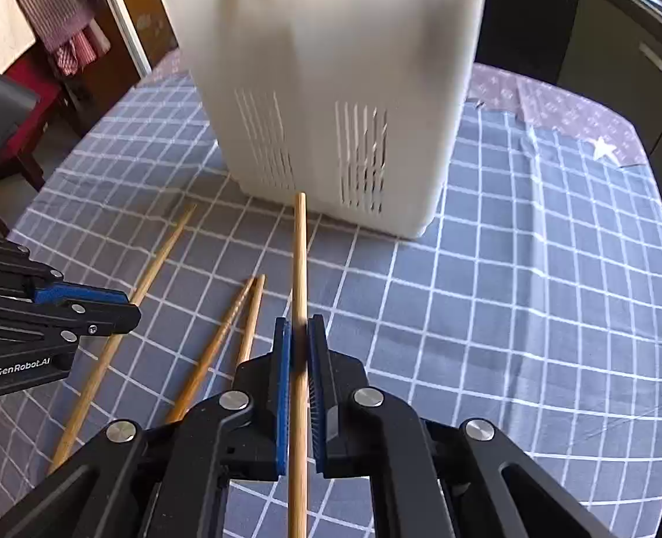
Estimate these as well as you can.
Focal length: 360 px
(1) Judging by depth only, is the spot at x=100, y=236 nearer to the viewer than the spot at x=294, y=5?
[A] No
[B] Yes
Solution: A
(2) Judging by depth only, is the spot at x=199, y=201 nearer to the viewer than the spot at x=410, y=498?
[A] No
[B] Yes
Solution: A
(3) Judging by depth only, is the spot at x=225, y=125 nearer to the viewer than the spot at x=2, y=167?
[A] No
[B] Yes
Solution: B
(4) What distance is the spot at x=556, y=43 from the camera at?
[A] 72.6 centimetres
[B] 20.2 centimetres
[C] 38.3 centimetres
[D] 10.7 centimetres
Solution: A
